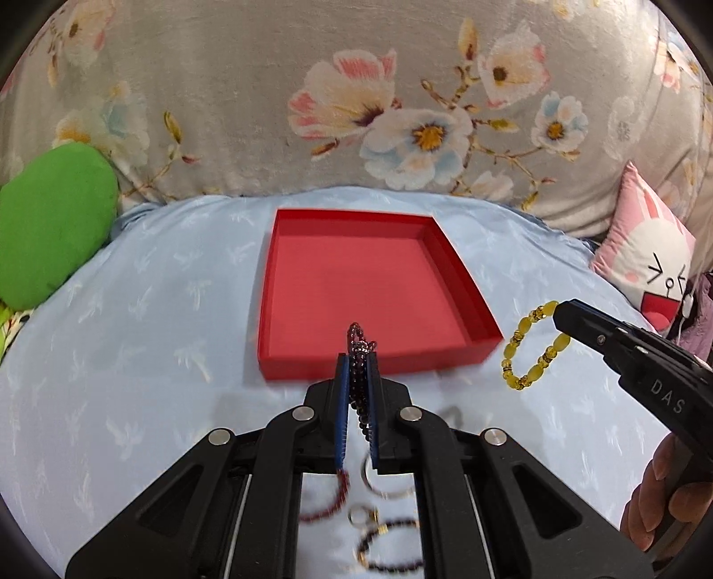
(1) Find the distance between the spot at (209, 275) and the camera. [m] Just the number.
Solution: 0.314
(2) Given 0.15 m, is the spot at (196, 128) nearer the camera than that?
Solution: nope
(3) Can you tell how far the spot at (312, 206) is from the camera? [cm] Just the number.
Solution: 44.3
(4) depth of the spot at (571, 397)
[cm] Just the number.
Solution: 25.2
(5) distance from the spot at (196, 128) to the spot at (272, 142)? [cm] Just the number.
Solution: 14.6
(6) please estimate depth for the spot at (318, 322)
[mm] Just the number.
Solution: 298
